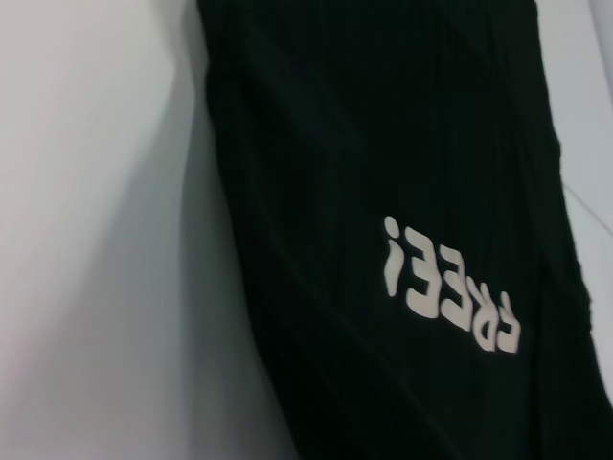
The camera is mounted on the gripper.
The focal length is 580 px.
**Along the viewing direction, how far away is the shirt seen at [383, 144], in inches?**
13.9 in.

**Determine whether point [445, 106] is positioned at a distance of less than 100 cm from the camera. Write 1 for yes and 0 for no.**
1

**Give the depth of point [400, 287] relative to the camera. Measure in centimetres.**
32.2 cm.

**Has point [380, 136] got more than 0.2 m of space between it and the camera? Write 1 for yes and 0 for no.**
1

